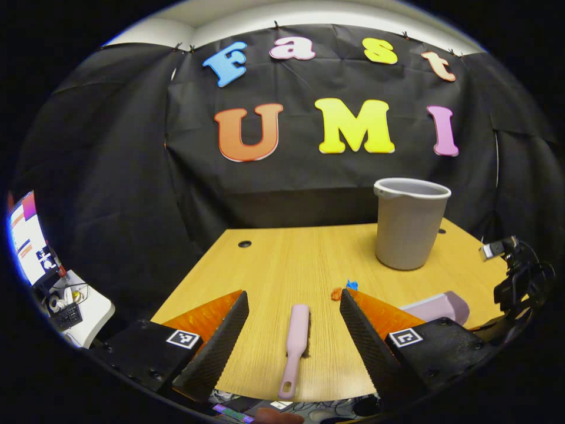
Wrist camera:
I want to know how far the surface at column 228, row 185 is from the camera. Answer in mm. Answer: 711
From this vantage point, how far off is the surface at column 294, row 106 (mm)? Answer: 588
Camera distance of the surface at column 358, row 274 (mm)? Answer: 428
I need to know which of the surface at column 280, row 318 and the surface at column 412, row 113 is farther from the camera. Answer: surface at column 412, row 113
Please estimate how far the surface at column 358, row 274 lies from the surface at column 294, row 106. Answer in mm. Answer: 667
Distance of the surface at column 246, row 243 from the lens (mm)? Answer: 652
How far apart, point to point, are the surface at column 228, row 185 and the surface at column 280, row 318 (mm)? Answer: 573
